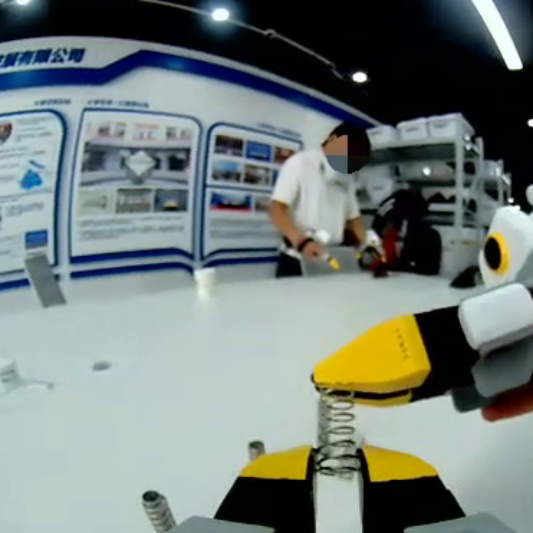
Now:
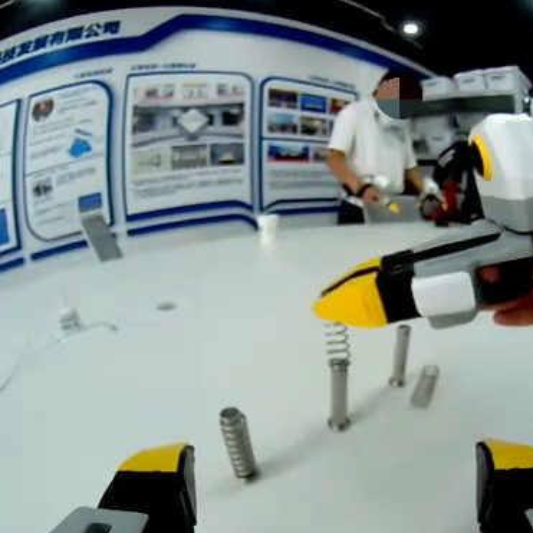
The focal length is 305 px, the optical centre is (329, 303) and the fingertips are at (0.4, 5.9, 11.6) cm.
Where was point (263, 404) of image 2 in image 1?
[190, 480]
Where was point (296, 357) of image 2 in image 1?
[224, 430]
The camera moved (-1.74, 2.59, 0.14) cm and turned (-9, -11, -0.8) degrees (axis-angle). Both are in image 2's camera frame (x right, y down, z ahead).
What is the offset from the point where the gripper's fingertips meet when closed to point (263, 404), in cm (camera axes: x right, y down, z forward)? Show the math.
Match in image 1: (190, 480)
Lens distortion: too large to triangulate
Depth: about 24.5 cm
Right of the camera: about -5.6 cm
Down from the camera: about 8.6 cm
Offset = (right, down, depth) - fingertips = (-5.6, 8.6, 24.5) - (0.4, 5.9, 11.6) = (-6.0, 2.7, 12.9) cm
Between the fingers? no
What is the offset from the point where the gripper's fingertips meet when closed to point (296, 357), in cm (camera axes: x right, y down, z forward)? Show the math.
Match in image 1: (224, 430)
Lens distortion: too large to triangulate
Depth: about 31.7 cm
Right of the camera = (x - centre x) * depth / focal length = (296 - 329) * 31.7 / 305 = -3.4 cm
Down from the camera = (y - centre y) * depth / focal length = (357 - 303) * 31.7 / 305 = 5.6 cm
Offset = (right, down, depth) - fingertips = (-3.4, 5.6, 31.7) - (0.4, 5.9, 11.6) = (-3.8, -0.3, 20.1) cm
Between the fingers? no
